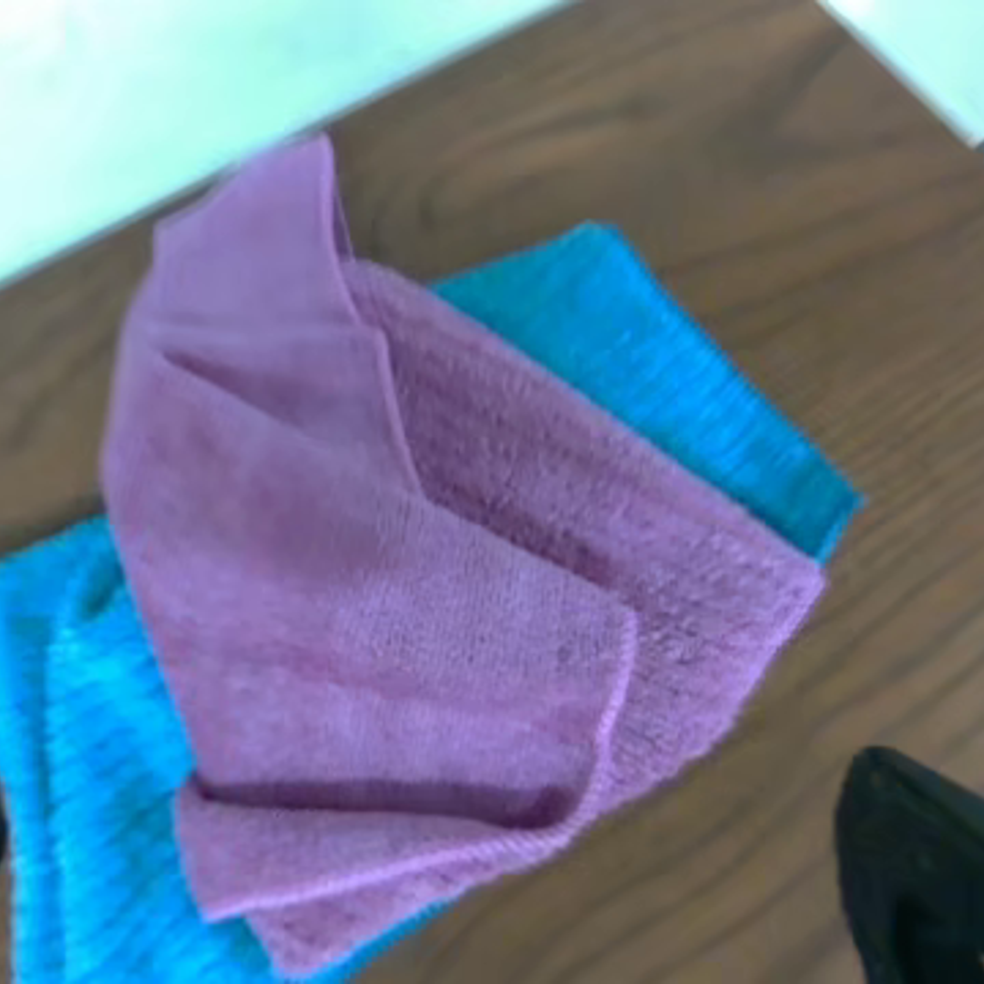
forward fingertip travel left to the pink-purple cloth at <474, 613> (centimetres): 11.4
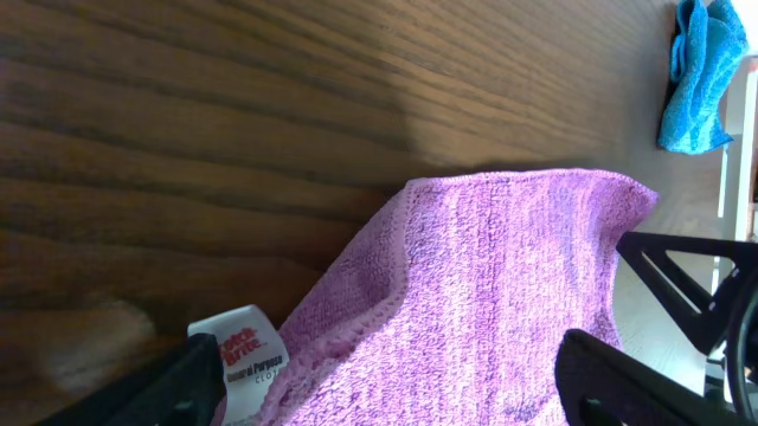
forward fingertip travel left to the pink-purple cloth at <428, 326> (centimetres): 5.1
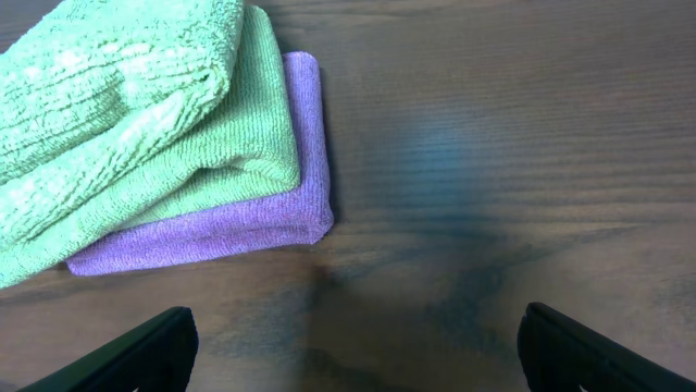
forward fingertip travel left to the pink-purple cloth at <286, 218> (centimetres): 7.7
